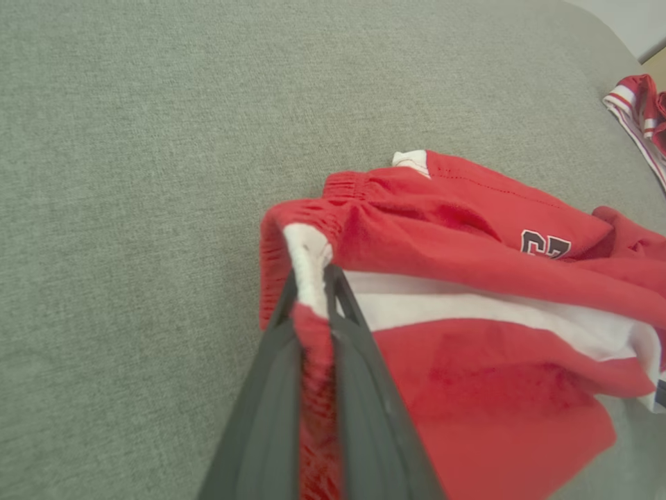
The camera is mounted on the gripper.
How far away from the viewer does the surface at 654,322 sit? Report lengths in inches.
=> About 6.6 inches
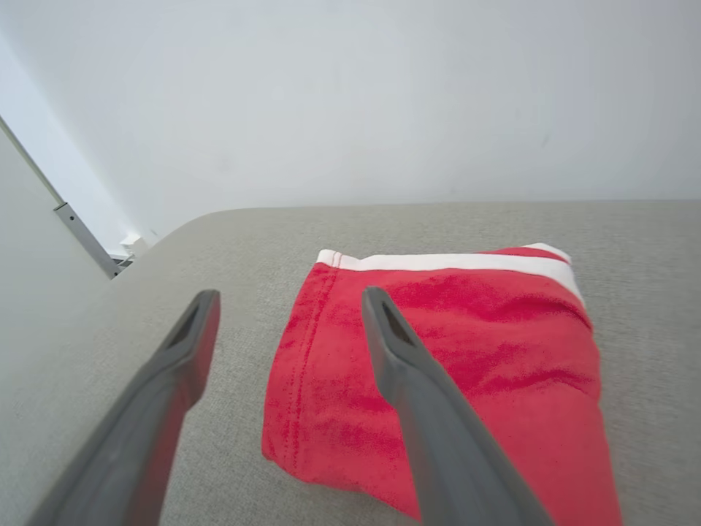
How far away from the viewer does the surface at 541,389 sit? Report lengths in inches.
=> About 7.0 inches
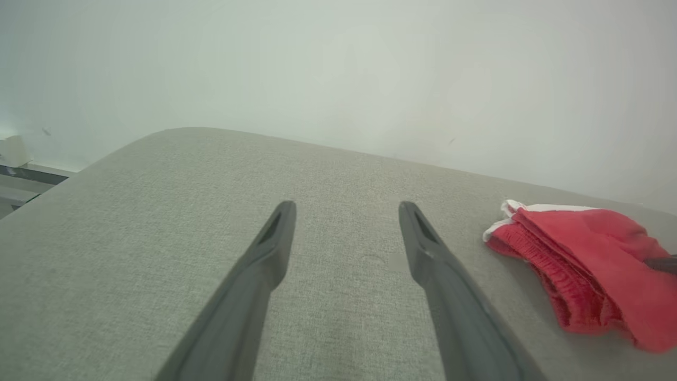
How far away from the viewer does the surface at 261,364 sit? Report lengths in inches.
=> About 6.1 inches
